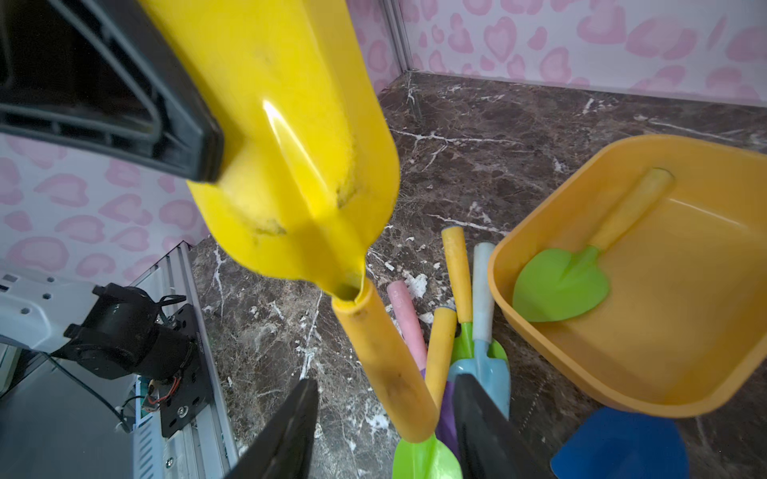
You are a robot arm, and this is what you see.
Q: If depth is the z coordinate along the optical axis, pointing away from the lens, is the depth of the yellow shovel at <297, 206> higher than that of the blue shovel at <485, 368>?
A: no
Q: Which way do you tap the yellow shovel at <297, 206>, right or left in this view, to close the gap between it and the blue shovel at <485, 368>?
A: right
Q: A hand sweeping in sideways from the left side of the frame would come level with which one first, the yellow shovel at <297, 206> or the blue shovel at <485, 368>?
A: the yellow shovel
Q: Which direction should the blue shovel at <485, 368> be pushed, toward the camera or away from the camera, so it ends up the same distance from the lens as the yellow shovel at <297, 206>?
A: toward the camera
